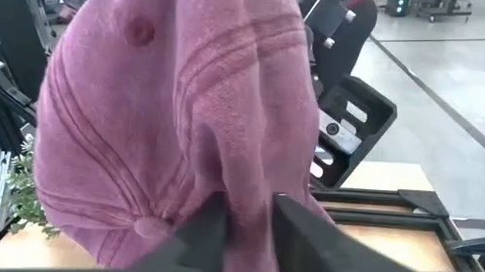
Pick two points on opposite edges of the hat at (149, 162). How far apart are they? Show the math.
Real size ≈ 11.0 cm
Edge pixels: (34, 162), (310, 162)
Size in pixels = 310 − 34 = 276 px
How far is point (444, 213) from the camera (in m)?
0.51
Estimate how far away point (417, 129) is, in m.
2.58
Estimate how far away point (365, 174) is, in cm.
62.7
